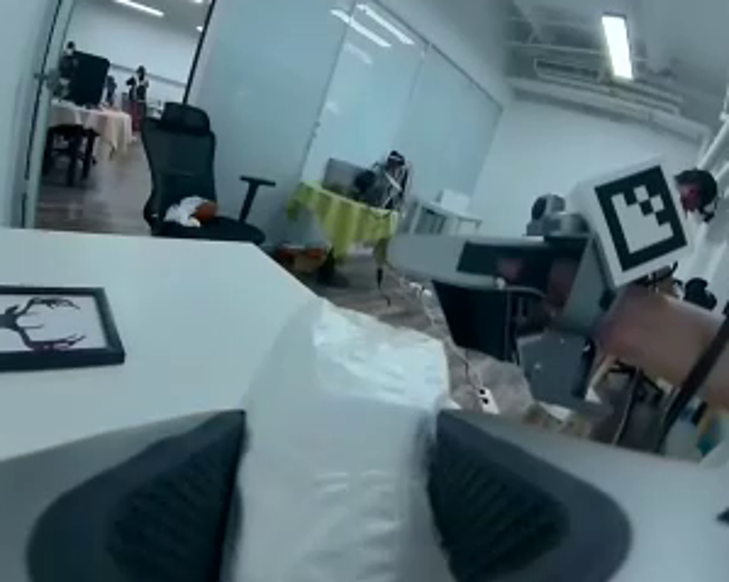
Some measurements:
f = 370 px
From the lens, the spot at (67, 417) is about 27.1 cm away.
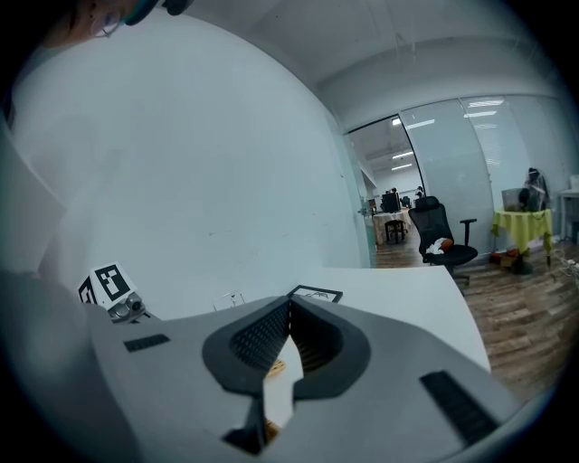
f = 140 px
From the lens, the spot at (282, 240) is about 54.1 cm away.
